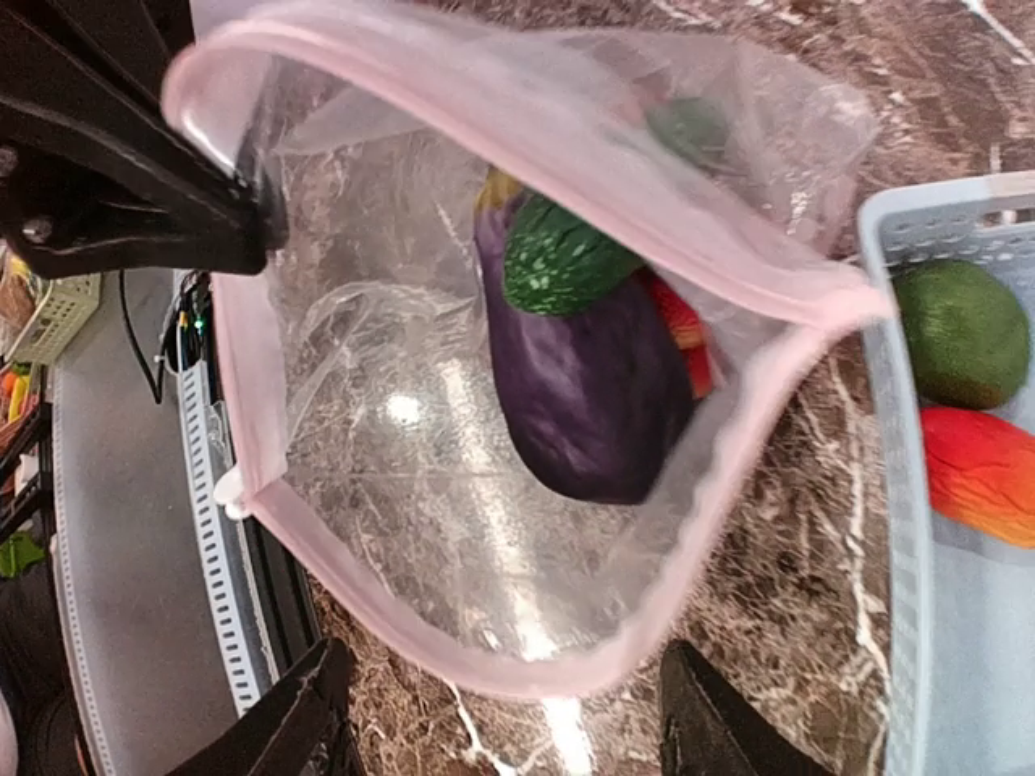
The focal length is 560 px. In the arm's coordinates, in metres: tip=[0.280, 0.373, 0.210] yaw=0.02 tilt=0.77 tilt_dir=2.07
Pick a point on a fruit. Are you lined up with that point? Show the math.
Fruit: at (964, 322)
Going straight down, the gripper lands at: (663, 566)
Error right in the picture ~ 0.147 m
Error up in the picture ~ 0.093 m
Picture right, in the arm's axes = (cos(yaw), sin(yaw)) = (cos(0.02), sin(0.02)) = (1.000, 0.020)
Picture up, in the arm's axes = (-sin(yaw), cos(yaw)) = (-0.020, 1.000)
Move = error right * picture right + error up * picture up = 0.147 * (1.000, 0.020) + 0.093 * (-0.020, 1.000) = (0.145, 0.096) m
Goal = tip + move = (0.280, 0.373) + (0.145, 0.096) = (0.425, 0.469) m
Length of the move = sqrt(0.145**2 + 0.096**2) = 0.174 m
Lined up (within 0.02 m)? 0.174 >= 0.02, so no
